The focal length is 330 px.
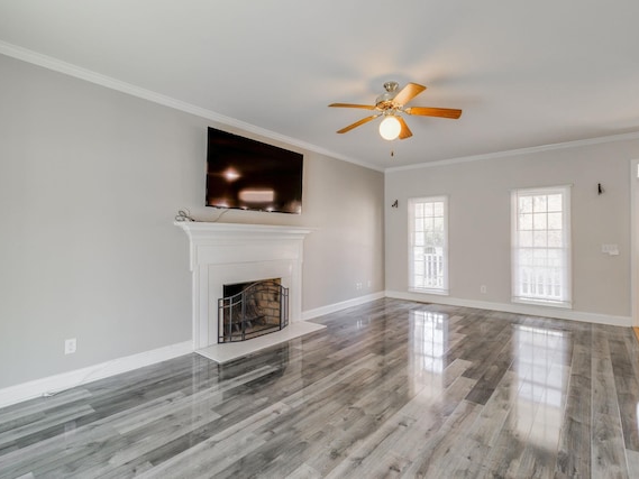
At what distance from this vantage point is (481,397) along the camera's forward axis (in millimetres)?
2618

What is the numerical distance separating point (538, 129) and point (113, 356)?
221 inches

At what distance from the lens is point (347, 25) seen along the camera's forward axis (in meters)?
2.29

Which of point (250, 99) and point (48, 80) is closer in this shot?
point (48, 80)

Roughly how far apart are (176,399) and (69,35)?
285 centimetres

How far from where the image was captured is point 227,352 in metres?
3.62

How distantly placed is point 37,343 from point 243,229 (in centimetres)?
211

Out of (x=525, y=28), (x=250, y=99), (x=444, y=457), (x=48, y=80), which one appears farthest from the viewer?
(x=250, y=99)

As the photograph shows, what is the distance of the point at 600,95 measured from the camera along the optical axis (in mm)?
3350

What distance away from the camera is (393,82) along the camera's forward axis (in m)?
3.03

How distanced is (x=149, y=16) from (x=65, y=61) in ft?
3.78

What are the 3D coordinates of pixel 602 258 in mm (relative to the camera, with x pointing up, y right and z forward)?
(-279, 4122, 4760)

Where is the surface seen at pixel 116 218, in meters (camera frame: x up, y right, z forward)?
(0.20, -1.90, 3.17)

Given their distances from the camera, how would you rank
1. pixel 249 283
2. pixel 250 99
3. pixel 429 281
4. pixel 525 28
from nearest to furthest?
1. pixel 525 28
2. pixel 250 99
3. pixel 249 283
4. pixel 429 281

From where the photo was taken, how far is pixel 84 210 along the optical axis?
299 cm

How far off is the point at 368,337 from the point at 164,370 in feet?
7.68

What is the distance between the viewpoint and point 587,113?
382cm

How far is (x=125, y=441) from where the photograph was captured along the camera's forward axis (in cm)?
213

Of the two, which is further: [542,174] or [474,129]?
[542,174]

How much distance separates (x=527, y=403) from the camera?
8.28ft

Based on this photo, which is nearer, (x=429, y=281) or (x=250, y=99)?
(x=250, y=99)

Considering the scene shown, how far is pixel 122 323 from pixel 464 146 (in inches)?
202

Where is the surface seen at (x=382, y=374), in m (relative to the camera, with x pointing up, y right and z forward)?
(-1.25, 0.59, 3.09)
